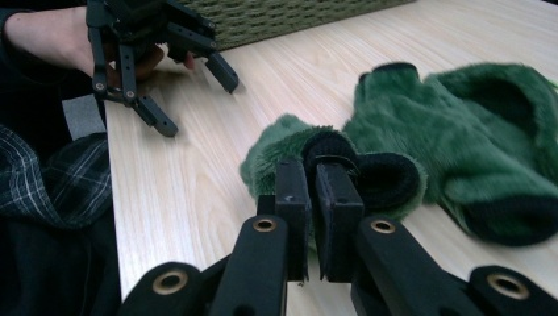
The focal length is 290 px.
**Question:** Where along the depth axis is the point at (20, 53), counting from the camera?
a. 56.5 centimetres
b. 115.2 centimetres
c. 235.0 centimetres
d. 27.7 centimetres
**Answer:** d. 27.7 centimetres

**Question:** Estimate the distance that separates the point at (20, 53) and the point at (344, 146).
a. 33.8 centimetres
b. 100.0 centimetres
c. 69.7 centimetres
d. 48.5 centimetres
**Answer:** a. 33.8 centimetres

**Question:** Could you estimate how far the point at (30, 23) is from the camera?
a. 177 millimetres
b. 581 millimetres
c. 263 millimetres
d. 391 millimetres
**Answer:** c. 263 millimetres

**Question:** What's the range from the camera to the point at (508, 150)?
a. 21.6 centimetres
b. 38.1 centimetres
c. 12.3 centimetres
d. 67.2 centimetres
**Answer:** a. 21.6 centimetres

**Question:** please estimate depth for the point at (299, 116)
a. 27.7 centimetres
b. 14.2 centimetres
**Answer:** a. 27.7 centimetres

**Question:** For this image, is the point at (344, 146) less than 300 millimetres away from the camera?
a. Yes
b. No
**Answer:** a. Yes

